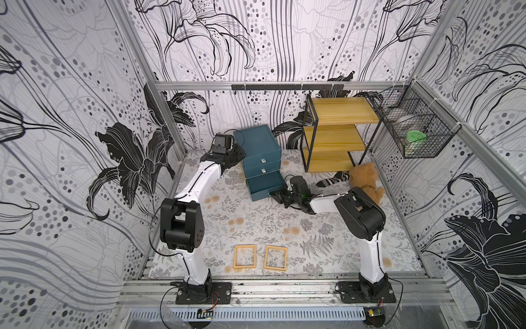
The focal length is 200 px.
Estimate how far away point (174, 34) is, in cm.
78.6
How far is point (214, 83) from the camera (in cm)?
93.6
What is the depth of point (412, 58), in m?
0.871
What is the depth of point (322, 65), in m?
0.888
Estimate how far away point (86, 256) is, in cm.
62.8
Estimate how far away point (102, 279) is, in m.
0.680
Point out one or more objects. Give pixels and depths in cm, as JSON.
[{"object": "yellow brooch box", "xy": [276, 257], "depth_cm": 84.0}, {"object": "teal drawer cabinet", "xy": [261, 152], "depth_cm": 92.4}, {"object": "teal middle drawer", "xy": [252, 171], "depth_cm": 97.5}, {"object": "teal top drawer", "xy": [263, 158], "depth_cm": 93.8}, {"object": "white slotted cable duct", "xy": [136, 314], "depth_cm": 72.0}, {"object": "green lid container", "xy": [412, 136], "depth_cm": 80.9}]
